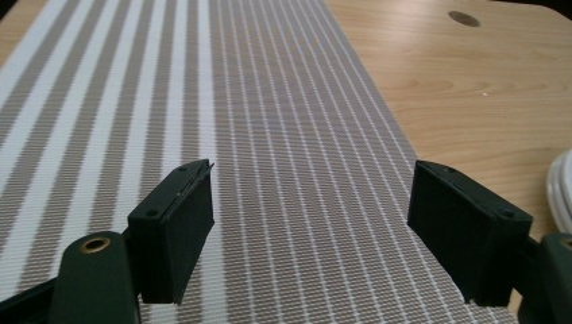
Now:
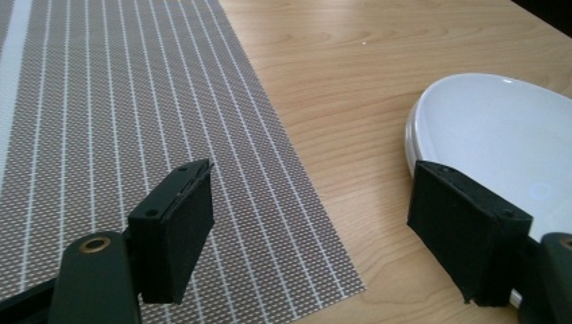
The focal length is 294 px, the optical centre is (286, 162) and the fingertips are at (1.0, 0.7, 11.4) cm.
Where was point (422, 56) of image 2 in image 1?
[544, 111]
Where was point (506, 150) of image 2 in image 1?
out of view
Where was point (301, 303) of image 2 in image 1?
out of view
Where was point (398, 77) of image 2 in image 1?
[524, 131]
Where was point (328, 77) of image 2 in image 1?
[456, 125]
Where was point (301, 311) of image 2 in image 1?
out of view
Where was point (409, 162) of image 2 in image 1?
[556, 216]
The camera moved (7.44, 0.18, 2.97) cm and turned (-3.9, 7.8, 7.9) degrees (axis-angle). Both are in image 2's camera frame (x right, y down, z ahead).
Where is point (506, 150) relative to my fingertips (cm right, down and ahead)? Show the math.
In image 1: out of view, so can't triangulate
Depth ~ 21.9 cm
Right of the camera ~ 16.6 cm
Down from the camera ~ -0.9 cm
From the fingertips = (right, down, depth) - fingertips = (16.6, -0.9, 21.9) - (1.0, 0.7, 11.4) = (15.6, -1.6, 10.5) cm
Between the fingers? no
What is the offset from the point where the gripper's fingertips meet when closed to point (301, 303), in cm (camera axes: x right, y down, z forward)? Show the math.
In image 1: out of view, so can't triangulate
Depth ~ 13.4 cm
Right of the camera = (x - centre x) * depth / focal length = (301 - 286) * 13.4 / 294 = 0.7 cm
Down from the camera = (y - centre y) * depth / focal length = (303 - 162) * 13.4 / 294 = 6.4 cm
From the fingertips = (right, down, depth) - fingertips = (0.7, 6.4, 13.4) - (1.0, 0.7, 11.4) = (-0.3, 5.7, 2.0) cm
Between the fingers? no
